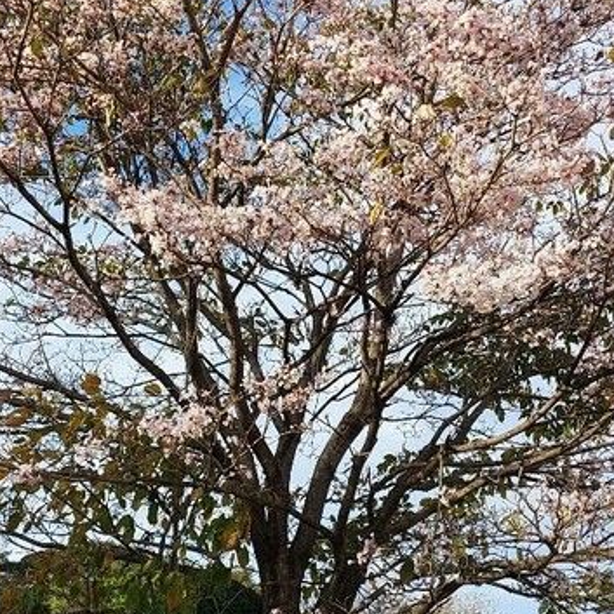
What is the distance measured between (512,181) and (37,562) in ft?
11.0

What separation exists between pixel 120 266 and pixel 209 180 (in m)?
1.52

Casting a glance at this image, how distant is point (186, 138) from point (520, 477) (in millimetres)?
3217

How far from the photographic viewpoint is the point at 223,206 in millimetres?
7579

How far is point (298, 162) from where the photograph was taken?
22.7ft

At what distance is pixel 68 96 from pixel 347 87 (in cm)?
187

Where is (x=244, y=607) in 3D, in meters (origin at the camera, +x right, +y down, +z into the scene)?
(-0.63, 3.01, 11.21)

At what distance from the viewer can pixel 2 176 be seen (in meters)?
8.23

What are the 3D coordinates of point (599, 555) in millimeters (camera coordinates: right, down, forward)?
(1796, 1527, 6935)

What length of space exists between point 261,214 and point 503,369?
7.82ft

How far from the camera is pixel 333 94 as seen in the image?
7.67 meters

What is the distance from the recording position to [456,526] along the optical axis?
23.5ft

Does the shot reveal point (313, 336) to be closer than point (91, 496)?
No

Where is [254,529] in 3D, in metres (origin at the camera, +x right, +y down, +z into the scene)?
(-0.36, 1.52, 7.68)

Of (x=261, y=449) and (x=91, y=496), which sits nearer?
(x=91, y=496)

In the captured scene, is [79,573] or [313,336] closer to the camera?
[79,573]

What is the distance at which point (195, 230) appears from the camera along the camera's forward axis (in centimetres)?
676

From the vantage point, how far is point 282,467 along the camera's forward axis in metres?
8.20

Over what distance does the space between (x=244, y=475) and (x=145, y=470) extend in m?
0.95

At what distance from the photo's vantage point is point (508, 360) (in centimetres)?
793

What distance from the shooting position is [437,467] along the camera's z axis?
25.5 feet
